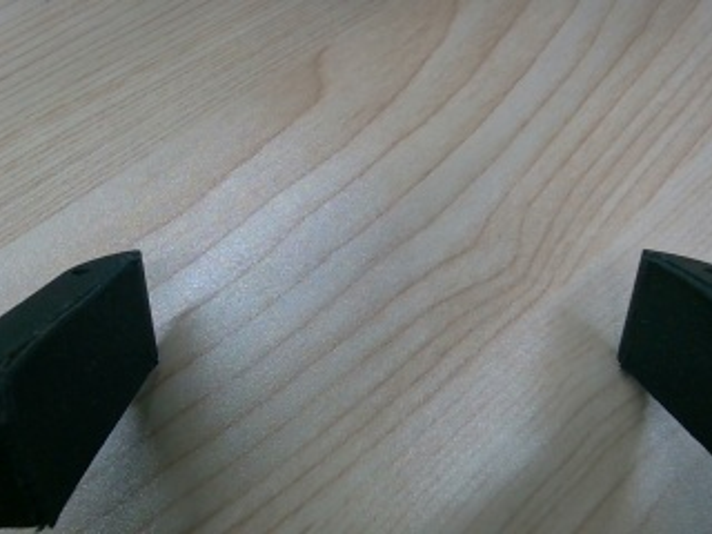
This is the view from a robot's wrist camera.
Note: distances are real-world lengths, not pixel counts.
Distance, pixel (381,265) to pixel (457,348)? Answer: Best guess: 2.4 cm.
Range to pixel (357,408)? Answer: It's roughly 9.5 cm from the lens.
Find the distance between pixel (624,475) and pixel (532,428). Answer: Estimated: 1.8 cm.
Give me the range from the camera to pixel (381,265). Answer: 10.6 cm, roughly.
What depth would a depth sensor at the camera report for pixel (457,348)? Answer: It's roughly 10.0 cm from the lens.
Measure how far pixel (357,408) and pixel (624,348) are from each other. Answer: It's about 5.4 cm.
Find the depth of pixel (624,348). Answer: Its depth is about 9.7 cm.
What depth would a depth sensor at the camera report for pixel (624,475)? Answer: That's 9.1 cm.
